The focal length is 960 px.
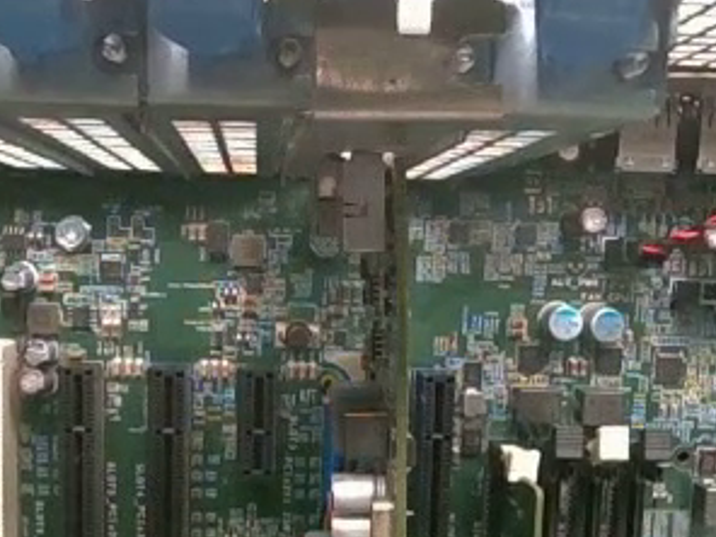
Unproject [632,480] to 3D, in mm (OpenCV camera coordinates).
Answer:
(64, 50, 225)

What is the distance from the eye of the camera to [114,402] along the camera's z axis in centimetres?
21.9

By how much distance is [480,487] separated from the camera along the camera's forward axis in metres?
0.228

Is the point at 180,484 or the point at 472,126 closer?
the point at 472,126

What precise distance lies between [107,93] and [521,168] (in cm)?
13.3

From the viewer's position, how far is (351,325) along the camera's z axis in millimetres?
225

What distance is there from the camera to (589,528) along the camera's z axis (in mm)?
228

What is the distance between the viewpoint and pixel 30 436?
0.217m

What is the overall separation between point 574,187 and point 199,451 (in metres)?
0.107

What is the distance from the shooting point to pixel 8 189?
216 mm

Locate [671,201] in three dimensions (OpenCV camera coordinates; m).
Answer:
(0.073, -0.015, 0.231)

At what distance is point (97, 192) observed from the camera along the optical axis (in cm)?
21.8

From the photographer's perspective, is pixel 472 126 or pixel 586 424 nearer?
pixel 472 126

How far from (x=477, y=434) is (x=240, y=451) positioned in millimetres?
56

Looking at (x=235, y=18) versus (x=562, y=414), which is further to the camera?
(x=562, y=414)

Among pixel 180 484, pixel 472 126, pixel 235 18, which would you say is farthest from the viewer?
pixel 180 484

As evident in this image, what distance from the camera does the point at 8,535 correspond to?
0.209 metres

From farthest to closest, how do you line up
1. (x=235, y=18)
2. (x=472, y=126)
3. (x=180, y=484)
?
(x=180, y=484)
(x=472, y=126)
(x=235, y=18)

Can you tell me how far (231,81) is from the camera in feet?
0.371

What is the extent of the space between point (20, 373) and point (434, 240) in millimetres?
101

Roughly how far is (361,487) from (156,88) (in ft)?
0.247

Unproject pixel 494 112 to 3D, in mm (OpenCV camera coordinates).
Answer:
(16, -18, 117)

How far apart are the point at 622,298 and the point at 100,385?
12.5cm
